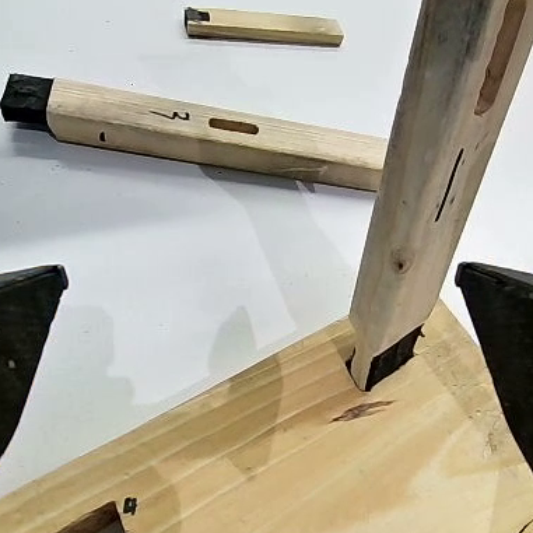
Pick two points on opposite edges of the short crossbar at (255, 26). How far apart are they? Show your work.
Real size ≈ 13.5 cm
Opposite edges: (185, 22), (342, 32)
Size in pixels = √((342 - 185)² + (32 - 22)²) = 157 px
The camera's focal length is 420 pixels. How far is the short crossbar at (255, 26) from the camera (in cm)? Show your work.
Depth = focal length × real size / size in pixels = 420 × 13.5 / 157 = 36.1 cm
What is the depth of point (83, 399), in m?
0.188
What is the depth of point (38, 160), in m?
0.251
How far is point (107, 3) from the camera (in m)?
0.348
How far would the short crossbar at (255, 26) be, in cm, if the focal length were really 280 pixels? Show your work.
Depth = focal length × real size / size in pixels = 280 × 13.5 / 157 = 24.1 cm
